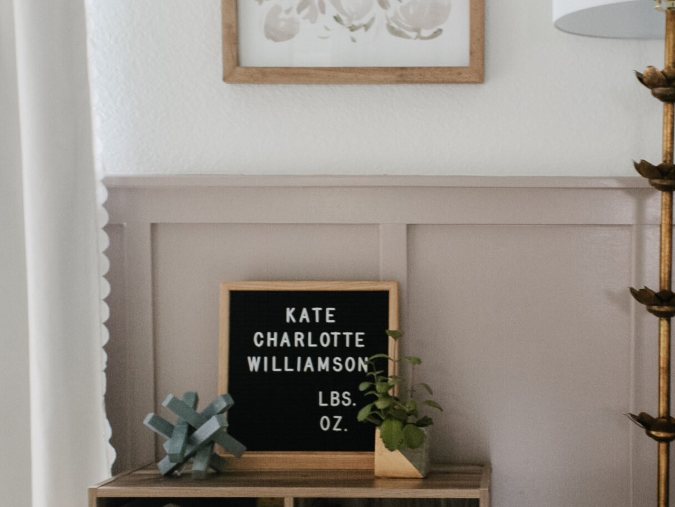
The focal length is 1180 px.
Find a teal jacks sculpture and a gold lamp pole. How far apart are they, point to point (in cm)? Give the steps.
Teal jacks sculpture: pixel (194, 435), depth ≈ 184.6 cm
Gold lamp pole: pixel (668, 187), depth ≈ 180.6 cm
Gap in the image plane ≈ 82.5 cm
Depth gap = 184.6 − 180.6 = 4.0 cm
Straight-line distance = √(gap in the image plane² + depth gap²) = √(82.5² + 4.0²) = 82.6 cm
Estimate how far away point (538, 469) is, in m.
2.03
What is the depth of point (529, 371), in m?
2.02
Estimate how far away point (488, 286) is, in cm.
202.1
